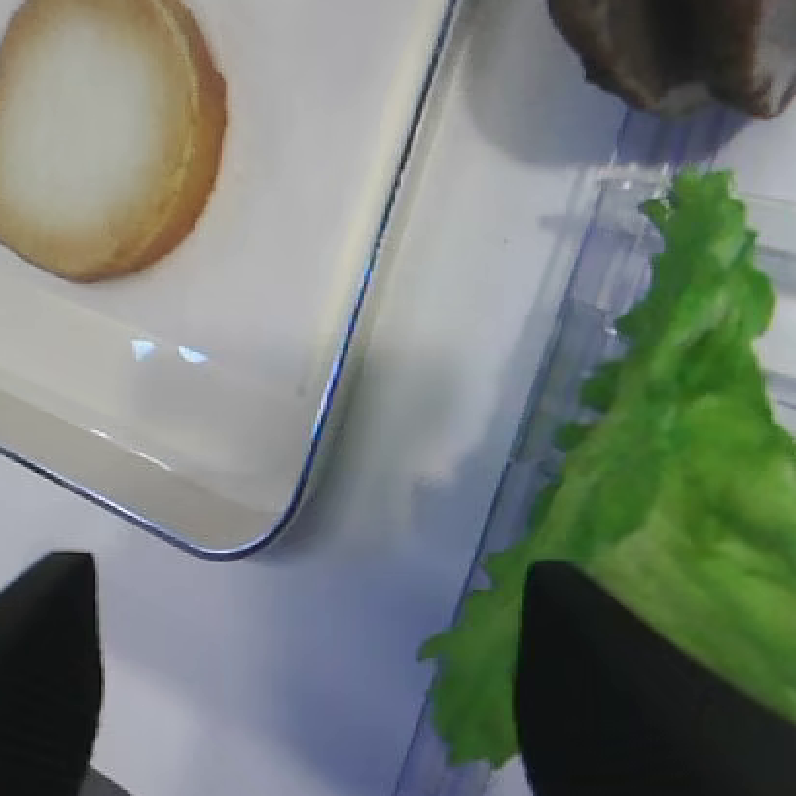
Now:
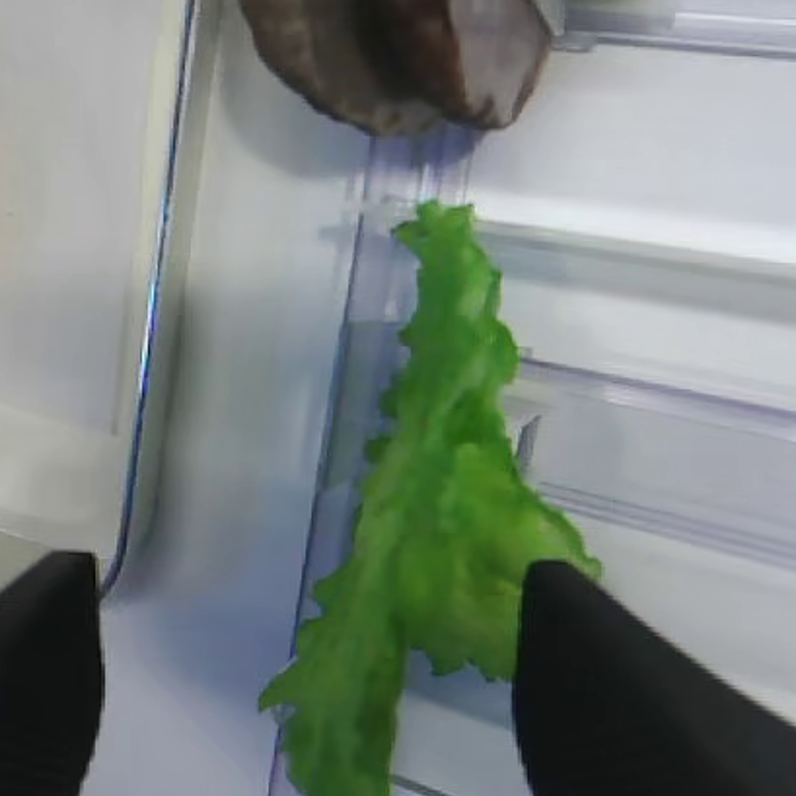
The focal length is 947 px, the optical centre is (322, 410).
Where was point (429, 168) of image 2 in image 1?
[667, 167]
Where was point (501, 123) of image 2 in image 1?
[768, 112]
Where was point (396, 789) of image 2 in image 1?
hidden
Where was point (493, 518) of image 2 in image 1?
[742, 470]
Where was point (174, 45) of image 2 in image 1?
[424, 29]
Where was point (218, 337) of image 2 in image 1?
[421, 313]
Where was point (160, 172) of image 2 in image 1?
[390, 148]
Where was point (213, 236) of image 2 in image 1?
[431, 215]
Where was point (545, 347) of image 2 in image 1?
[766, 357]
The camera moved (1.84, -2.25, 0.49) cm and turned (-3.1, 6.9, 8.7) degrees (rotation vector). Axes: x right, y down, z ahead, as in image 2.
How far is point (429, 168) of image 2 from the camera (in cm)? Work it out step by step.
Match in image 1: (667, 167)
Lens distortion: small
Without the rotation = (667, 167) rotated by (3.1, -6.9, -8.7) degrees = (504, 80)
Parallax in y = 80 - 168 = -88 px
Pixels from centre = 80 - 410 = -330 px
Depth = (focal length * move down - pixels from centre * move ahead) / parallax = (947 * (-2.25) - (-330) * 0.49) / (-88) = (-2130.75 - (-161.7)) / (-88) = -1969.05 / (-88) = 22.4 cm
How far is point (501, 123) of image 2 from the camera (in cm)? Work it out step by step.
Match in image 1: (768, 112)
Lens distortion: small
Without the rotation = (768, 112) rotated by (3.1, -6.9, -8.7) degrees = (592, 15)
Parallax in y = 15 - 123 = -108 px
Pixels from centre = 15 - 410 = -395 px
Depth = (focal length * move down - pixels from centre * move ahead) / parallax = (947 * (-2.25) - (-395) * 0.49) / (-108) = (-2130.75 - (-193.55)) / (-108) = -1937.2 / (-108) = 17.9 cm
